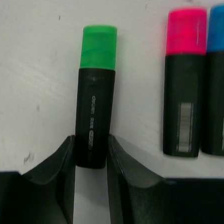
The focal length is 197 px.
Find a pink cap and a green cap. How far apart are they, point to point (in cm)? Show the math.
Pink cap: at (186, 30), depth ~ 13.4 cm
Green cap: at (99, 46), depth ~ 13.6 cm
Offset in the image plane ~ 6.1 cm
Depth offset = 13.6 - 13.4 = 0.2 cm
Distance = sqrt(offset in the image plane**2 + depth offset**2) = sqrt(6.1**2 + 0.2**2) = 6.1 cm
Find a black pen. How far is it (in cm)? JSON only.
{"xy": [92, 114], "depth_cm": 13.6}
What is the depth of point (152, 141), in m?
0.15
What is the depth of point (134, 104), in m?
0.15
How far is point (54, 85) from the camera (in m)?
0.16
